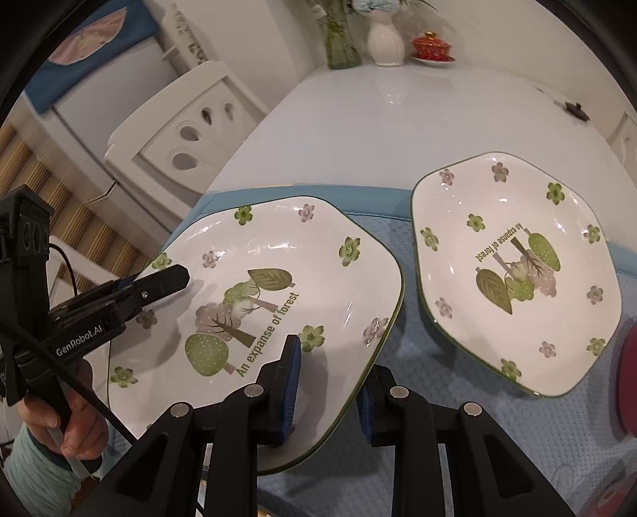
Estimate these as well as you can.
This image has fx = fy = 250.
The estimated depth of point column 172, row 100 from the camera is 29.0 centimetres.
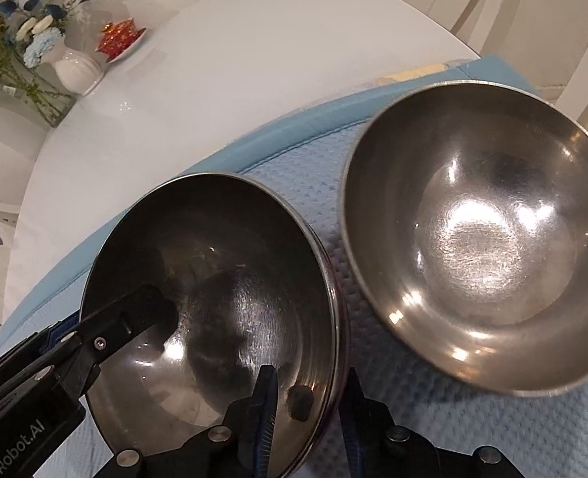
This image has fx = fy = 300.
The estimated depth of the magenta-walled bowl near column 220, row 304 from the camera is 13.6 centimetres.
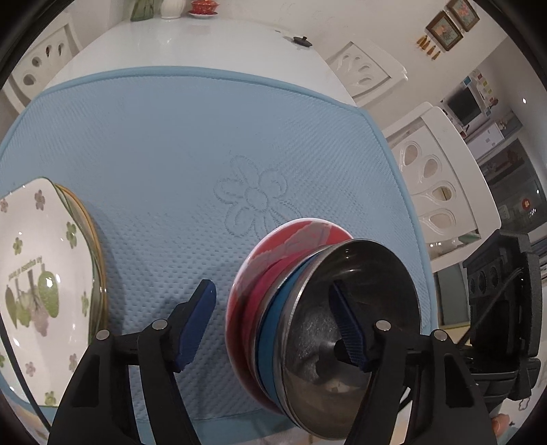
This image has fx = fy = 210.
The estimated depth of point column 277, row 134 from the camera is 25.9 centimetres.
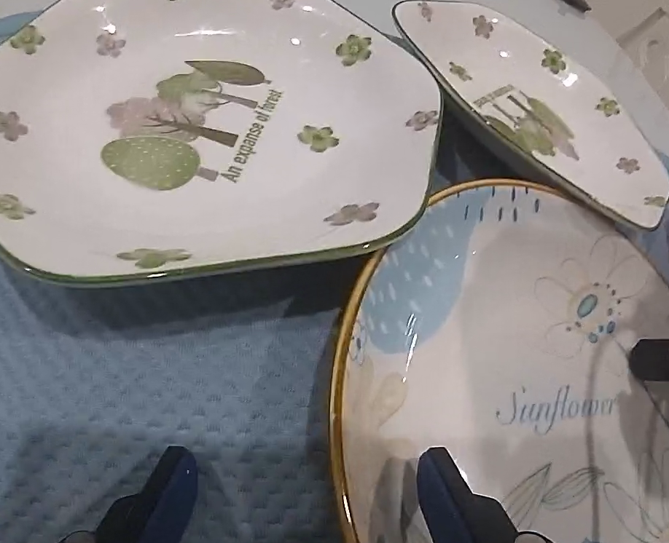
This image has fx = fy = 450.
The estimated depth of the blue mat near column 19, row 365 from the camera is 10.6 centimetres.
